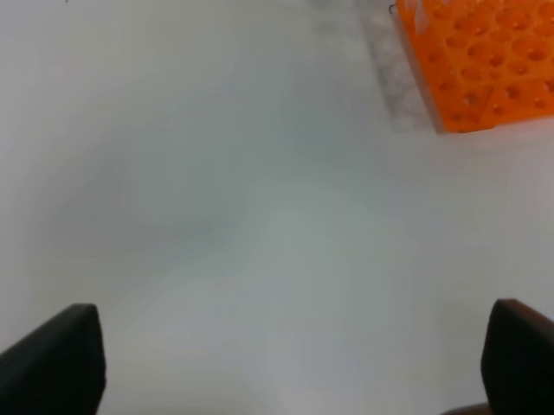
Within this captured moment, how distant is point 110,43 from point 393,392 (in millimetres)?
376

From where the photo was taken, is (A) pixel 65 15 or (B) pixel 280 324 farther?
(A) pixel 65 15

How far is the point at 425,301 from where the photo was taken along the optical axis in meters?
0.356

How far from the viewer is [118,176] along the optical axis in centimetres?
41.1

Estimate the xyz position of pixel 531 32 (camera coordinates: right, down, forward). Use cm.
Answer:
(19.0, -12.8, 39.4)

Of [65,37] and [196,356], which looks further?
[65,37]

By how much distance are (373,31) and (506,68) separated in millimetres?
136

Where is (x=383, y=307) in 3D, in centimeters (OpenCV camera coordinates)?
(7.3, 6.9, 35.5)

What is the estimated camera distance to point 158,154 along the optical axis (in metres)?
0.421

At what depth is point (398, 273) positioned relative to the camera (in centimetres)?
36.7

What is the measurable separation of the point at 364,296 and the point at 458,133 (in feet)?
0.536

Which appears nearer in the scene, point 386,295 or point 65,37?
point 386,295

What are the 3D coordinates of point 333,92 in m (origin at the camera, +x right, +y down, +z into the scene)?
(0.050, -0.095, 0.450)

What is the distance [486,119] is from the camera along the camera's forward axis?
41.0 cm

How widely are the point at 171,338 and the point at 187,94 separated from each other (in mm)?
209

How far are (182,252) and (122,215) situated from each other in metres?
0.056

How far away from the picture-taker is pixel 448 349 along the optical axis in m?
0.341

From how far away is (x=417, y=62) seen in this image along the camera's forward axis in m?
0.455

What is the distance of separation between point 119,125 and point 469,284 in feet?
0.969

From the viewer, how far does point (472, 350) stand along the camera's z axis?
34.0 centimetres

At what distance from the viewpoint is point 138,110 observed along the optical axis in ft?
1.454
